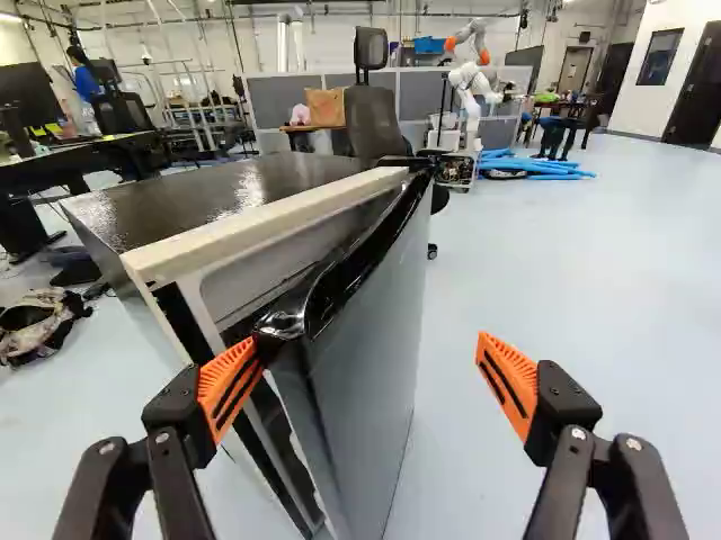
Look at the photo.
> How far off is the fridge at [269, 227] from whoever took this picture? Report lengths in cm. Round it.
It's about 29 cm away.
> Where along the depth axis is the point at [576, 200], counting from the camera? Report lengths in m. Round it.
That's 2.69 m.
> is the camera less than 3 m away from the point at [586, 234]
yes
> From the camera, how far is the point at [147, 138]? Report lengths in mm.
Roughly 2004 mm from the viewpoint.
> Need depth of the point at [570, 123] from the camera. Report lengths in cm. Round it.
Approximately 361 cm.
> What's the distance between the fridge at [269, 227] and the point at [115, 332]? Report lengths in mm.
It comes to 1592 mm.
